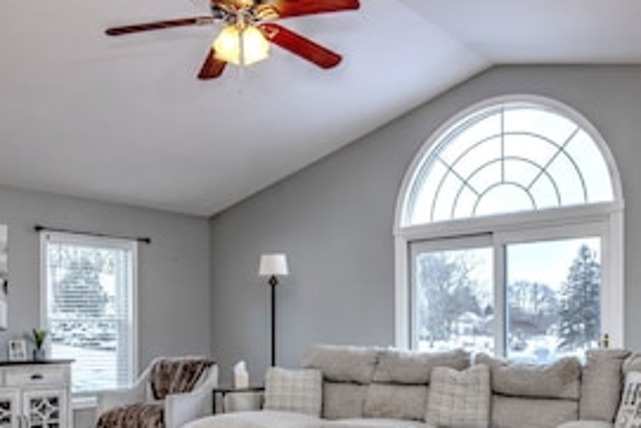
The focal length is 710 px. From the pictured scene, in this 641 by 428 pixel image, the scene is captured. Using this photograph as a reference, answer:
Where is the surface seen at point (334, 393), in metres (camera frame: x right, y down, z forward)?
(0.11, 1.43, 5.50)

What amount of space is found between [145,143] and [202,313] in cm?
231

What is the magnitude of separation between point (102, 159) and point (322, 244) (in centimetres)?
208

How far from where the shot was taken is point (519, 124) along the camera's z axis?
5738 mm

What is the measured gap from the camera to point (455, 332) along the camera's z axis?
5840 millimetres

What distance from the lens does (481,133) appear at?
234 inches

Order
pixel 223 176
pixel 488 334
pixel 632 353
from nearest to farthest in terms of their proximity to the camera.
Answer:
pixel 632 353, pixel 488 334, pixel 223 176

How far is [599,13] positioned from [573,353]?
2338mm

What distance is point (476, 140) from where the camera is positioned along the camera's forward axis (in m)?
5.96

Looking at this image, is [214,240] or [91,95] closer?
[91,95]

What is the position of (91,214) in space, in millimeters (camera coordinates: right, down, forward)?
(-2081, 27, 6530)

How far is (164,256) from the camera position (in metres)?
7.12

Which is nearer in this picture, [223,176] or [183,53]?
[183,53]

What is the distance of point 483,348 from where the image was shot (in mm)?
5675

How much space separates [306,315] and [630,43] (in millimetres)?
3524

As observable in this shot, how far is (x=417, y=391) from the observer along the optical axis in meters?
5.14

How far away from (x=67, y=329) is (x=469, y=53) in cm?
407

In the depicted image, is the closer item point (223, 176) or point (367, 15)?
point (367, 15)

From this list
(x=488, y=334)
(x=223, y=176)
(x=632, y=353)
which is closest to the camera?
(x=632, y=353)

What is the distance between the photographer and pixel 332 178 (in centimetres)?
670

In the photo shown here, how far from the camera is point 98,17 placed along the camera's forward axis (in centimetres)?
420

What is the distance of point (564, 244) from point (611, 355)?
111 cm

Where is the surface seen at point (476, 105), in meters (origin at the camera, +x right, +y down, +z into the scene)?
(1.24, -0.83, 5.89)
